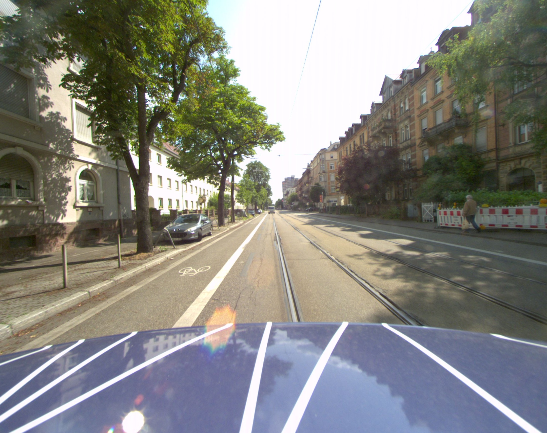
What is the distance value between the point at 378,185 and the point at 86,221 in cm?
2486

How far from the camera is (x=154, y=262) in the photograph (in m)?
7.41

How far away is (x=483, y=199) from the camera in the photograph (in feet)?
40.4

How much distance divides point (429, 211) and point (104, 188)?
20940 millimetres

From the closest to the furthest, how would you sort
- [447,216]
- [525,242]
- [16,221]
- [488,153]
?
[16,221]
[525,242]
[447,216]
[488,153]

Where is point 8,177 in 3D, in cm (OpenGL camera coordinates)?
(-901, 131, -743)

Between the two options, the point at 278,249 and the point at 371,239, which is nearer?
the point at 278,249

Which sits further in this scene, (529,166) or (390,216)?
(390,216)

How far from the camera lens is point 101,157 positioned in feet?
37.5

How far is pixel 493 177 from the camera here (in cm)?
1801

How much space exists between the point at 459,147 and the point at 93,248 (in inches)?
1055

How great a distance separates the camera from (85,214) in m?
10.4

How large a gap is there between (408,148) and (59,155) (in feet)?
107

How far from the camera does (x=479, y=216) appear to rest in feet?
33.6

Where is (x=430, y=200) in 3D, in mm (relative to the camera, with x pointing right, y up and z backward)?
(13476, 1358, -19527)

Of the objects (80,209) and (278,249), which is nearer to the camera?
(278,249)

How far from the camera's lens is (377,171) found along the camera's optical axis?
24315mm

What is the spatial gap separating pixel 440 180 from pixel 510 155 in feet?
13.9

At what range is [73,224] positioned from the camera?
9.74 metres

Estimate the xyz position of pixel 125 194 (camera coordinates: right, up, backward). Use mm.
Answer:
(-8895, 1320, -13252)

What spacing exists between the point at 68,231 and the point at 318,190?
6524cm

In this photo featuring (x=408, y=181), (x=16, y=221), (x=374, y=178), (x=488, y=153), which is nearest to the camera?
(x=16, y=221)

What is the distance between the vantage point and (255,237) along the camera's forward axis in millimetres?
13274
